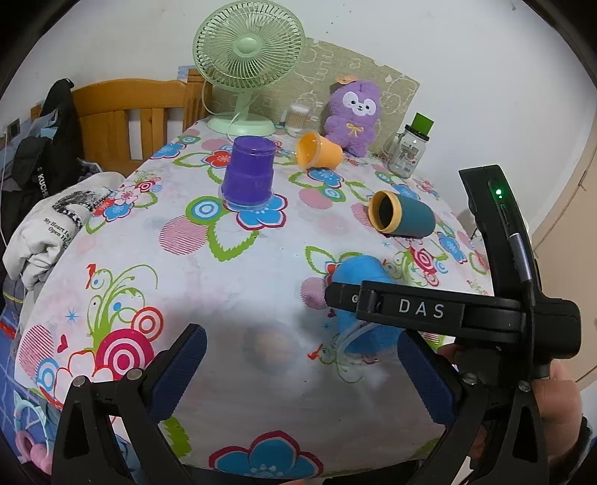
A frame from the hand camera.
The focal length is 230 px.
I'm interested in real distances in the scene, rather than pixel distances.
how far apart point (370, 91) and point (326, 127)
167 mm.

Compute the depth of point (326, 127) in camera coordinates.
524 mm.

Distance from point (196, 313) to point (352, 150)?
543 mm.

distance from camera to point (370, 91)?
473 mm.

Check whether the distance from the camera to point (352, 150) exceeds 200 mm. Reply YES or NO.
YES.

i need the depth for point (196, 313)
176 mm.

Is it point (379, 287) or point (408, 395) that's farther from the camera?
Point (408, 395).

Compute the depth of point (326, 172) in camera coordinates.
424 mm.

